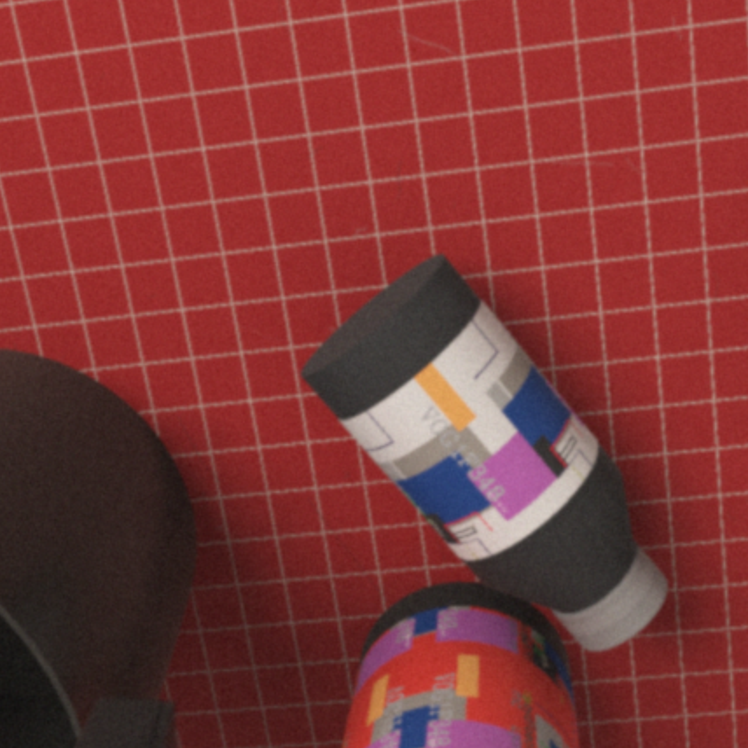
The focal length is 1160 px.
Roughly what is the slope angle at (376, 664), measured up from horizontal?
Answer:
90 deg
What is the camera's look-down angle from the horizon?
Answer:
71 deg
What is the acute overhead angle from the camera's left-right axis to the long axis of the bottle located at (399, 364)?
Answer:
50 deg
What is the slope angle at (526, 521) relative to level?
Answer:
5 deg
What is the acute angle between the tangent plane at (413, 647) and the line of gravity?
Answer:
0 deg
